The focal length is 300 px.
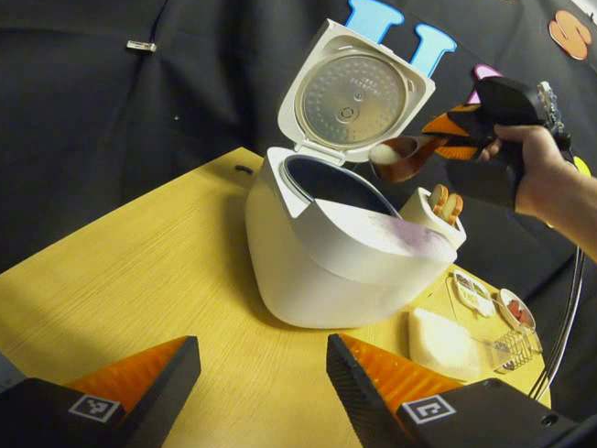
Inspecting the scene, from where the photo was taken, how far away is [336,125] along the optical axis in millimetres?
486

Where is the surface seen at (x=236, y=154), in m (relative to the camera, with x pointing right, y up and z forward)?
(-0.168, 0.218, 0.774)

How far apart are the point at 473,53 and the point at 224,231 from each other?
870 millimetres

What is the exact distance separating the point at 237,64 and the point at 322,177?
1.623 feet

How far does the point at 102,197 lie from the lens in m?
0.783

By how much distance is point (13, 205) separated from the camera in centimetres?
45.7

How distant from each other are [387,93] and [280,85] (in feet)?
1.238

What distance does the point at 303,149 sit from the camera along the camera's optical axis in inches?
19.81

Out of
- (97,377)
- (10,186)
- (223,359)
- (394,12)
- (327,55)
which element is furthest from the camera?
(394,12)

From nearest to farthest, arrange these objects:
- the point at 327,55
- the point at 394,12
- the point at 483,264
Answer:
the point at 327,55
the point at 394,12
the point at 483,264

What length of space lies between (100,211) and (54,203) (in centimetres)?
20.5

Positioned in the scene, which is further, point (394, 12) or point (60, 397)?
point (394, 12)

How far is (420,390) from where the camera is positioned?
92mm

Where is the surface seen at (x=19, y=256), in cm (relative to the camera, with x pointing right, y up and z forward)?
(-76.6, -11.9, 53.4)

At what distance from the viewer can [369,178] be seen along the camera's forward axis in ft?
2.730

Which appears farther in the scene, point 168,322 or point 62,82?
point 62,82

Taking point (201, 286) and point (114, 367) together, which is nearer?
point (114, 367)

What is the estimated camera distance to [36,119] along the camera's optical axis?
0.415 meters

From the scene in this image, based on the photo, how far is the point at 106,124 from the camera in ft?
2.120

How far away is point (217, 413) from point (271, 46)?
86.3 centimetres

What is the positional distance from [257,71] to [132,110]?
1.286 feet

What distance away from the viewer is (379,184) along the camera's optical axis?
838 mm

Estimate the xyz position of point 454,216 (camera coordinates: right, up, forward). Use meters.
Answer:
(0.335, 0.013, 0.564)
